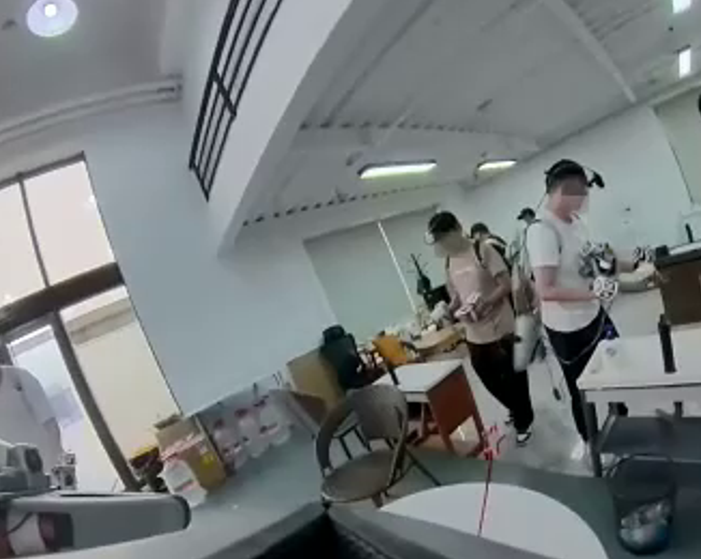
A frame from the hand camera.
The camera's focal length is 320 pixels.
Need depth of the star stick @ 484,497 from the camera.
(A) 0.50 m (B) 0.98 m
A
What is the true 3D distance from the star stick @ 484,497 to pixel 355,164?
(A) 3.99 m (B) 7.77 m
A
how far pixel 162,110 from pixel 205,418
(A) 2.13 m (B) 4.28 m (C) 17.29 m (D) 8.60 m
B
